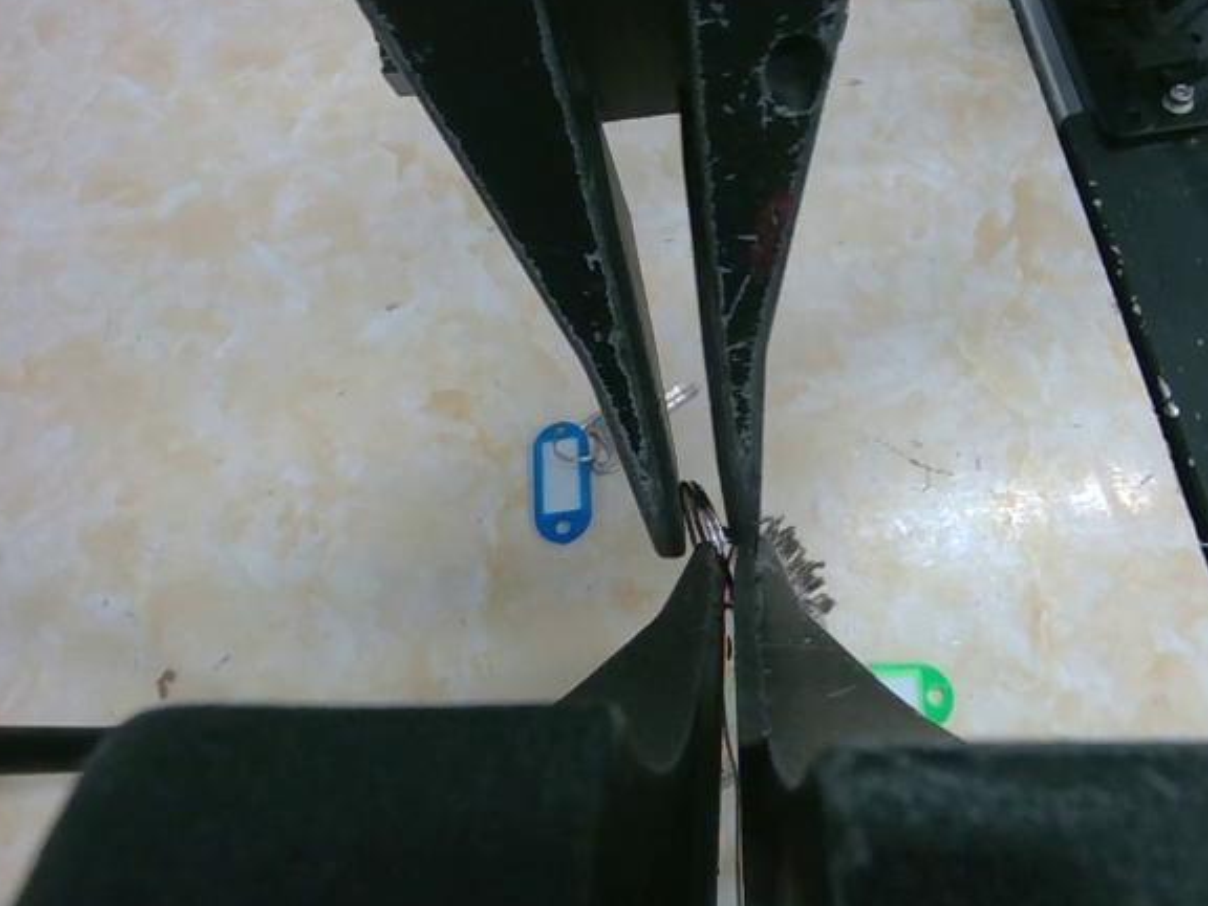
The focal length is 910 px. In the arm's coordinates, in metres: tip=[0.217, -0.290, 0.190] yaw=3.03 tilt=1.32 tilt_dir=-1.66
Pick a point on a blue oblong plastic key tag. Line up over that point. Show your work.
Blue oblong plastic key tag: pixel (563, 443)
Going straight down, the gripper lands at: (793, 726)
Offset right in the image ~ -0.088 m
Offset up in the image ~ 0.108 m
Image right, in the arm's axes = (cos(yaw), sin(yaw)) = (cos(3.03), sin(3.03)) = (-0.994, 0.111)
Image up, in the arm's axes = (-sin(yaw), cos(yaw)) = (-0.111, -0.994)
Move = offset right * image right + offset up * image up = -0.088 * (-0.994, 0.111) + 0.108 * (-0.111, -0.994) = (0.075, -0.117) m
Goal = tip + move = (0.217, -0.290) + (0.075, -0.117) = (0.292, -0.407) m
Length of the move = sqrt(0.075**2 + (-0.117)**2) = 0.139 m
Lined up before moving (within 0.02 m)? 0.139 >= 0.02, so no
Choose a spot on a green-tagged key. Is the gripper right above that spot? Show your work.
Green-tagged key: pixel (928, 682)
Going straight down, the gripper lands at: (793, 726)
Offset right in the image ~ 0.047 m
Offset up in the image ~ 0.014 m
Image right, in the arm's axes = (cos(yaw), sin(yaw)) = (cos(3.03), sin(3.03)) = (-0.994, 0.111)
Image up, in the arm's axes = (-sin(yaw), cos(yaw)) = (-0.111, -0.994)
Move = offset right * image right + offset up * image up = 0.047 * (-0.994, 0.111) + 0.014 * (-0.111, -0.994) = (-0.048, -0.009) m
Goal = tip + move = (0.217, -0.290) + (-0.048, -0.009) = (0.169, -0.299) m
Length of the move = sqrt((-0.048)**2 + (-0.009)**2) = 0.049 m
Lined up (within 0.02 m)? 0.049 >= 0.02, so no
